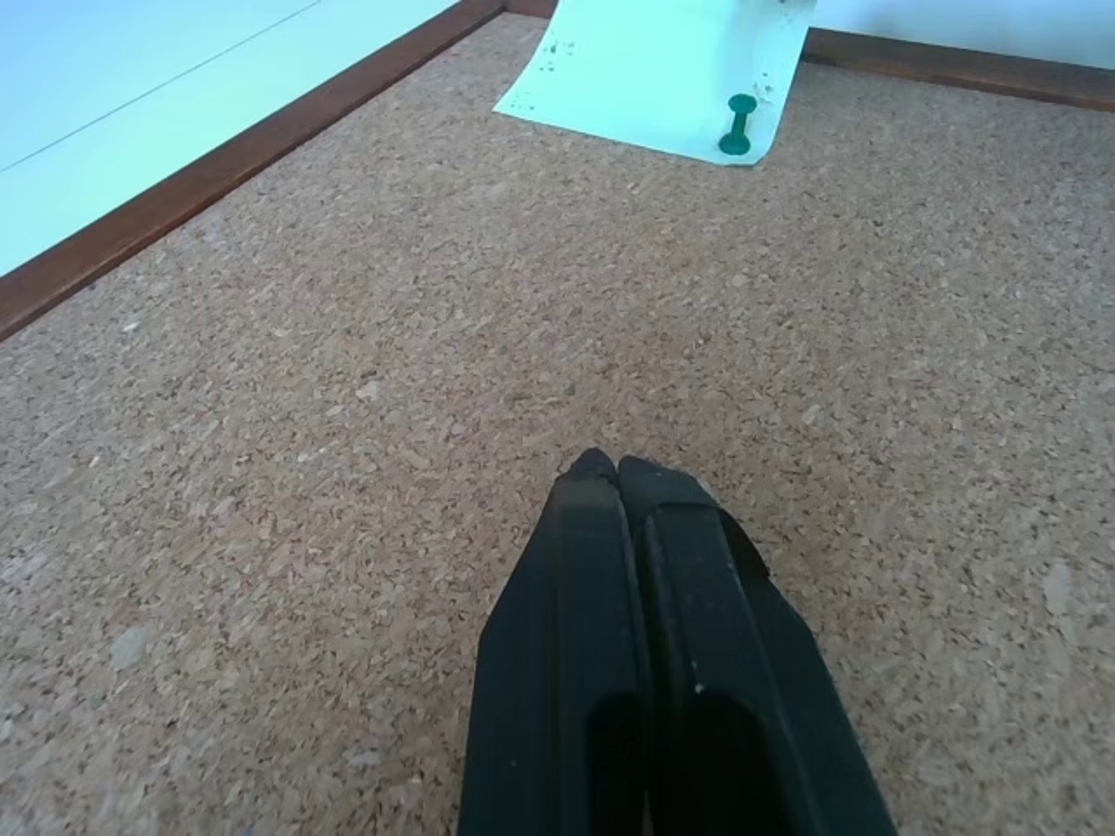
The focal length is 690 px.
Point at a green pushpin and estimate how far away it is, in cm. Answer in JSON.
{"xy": [739, 128], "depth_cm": 16.5}
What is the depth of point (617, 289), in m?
0.137
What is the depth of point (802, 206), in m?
0.150
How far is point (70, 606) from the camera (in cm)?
10.0
